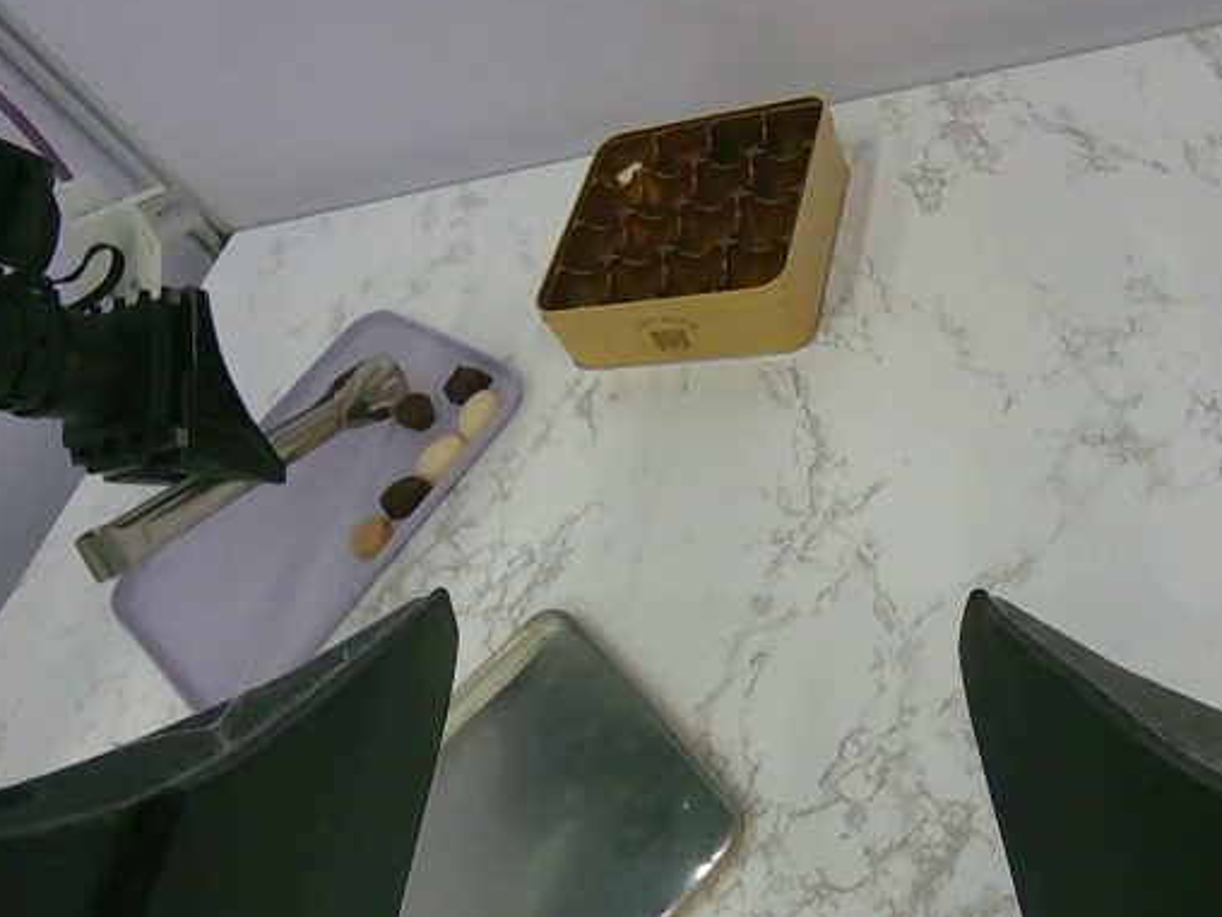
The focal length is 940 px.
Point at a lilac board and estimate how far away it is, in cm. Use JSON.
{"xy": [241, 600], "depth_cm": 65.5}
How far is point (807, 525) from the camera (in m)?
0.519
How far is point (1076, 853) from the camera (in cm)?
10.2
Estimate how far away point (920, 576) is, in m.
0.477
